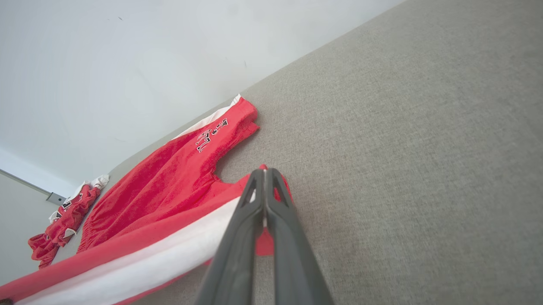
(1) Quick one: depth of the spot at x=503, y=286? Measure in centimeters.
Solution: 9.3
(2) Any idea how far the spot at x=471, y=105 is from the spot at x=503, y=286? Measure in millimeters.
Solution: 127
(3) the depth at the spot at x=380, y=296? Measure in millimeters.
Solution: 119
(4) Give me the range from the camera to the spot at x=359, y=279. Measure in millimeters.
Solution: 129
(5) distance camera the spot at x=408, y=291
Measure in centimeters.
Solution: 11.3
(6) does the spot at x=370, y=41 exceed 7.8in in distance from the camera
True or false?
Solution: True.
